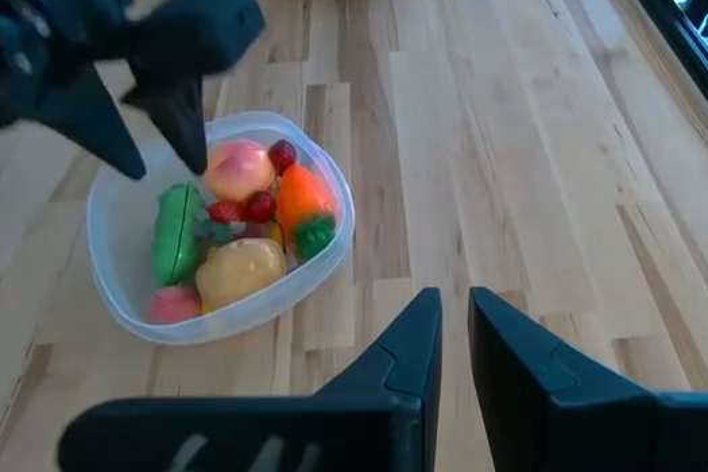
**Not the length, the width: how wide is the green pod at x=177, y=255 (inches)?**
~1.2 in

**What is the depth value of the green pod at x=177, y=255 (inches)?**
~12.1 in

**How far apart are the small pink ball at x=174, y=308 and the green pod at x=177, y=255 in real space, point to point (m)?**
~0.041 m

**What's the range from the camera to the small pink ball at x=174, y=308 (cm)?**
~28.5 cm

